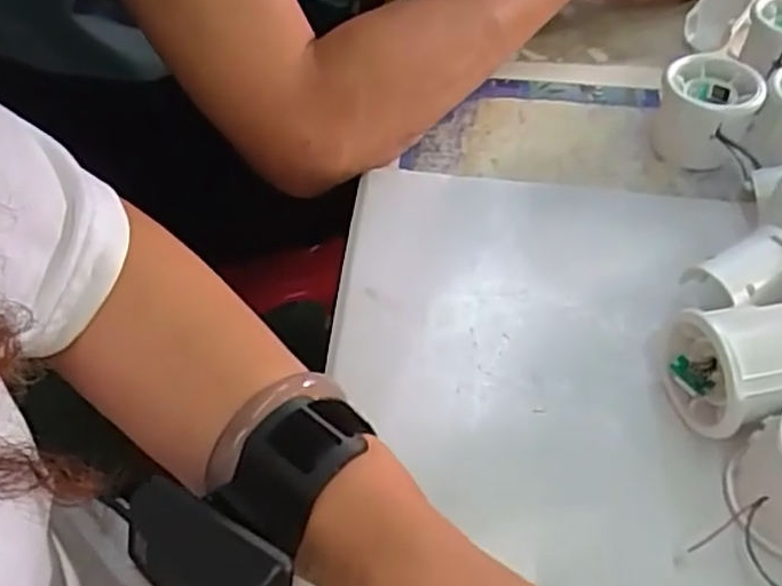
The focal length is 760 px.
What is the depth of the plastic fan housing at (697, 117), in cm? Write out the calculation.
Edge pixels: (707, 53), (707, 170)
True span ≈ 7.5 cm
Span in the image = 170 - 53 = 117 px
Depth = focal length × true span / span in the image = 760 × 7.5 / 117 = 48.7 cm
